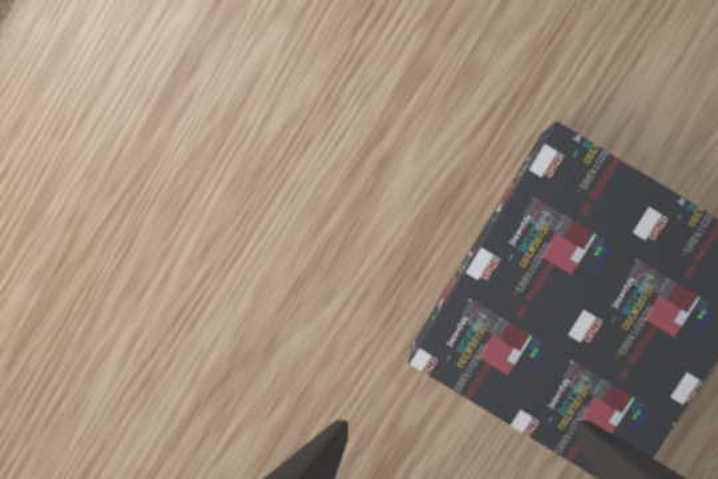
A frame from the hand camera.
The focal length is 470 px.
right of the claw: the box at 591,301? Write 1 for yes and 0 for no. 1
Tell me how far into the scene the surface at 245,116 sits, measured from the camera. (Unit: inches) Looks like 10.1in.
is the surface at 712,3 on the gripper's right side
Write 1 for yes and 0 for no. 1
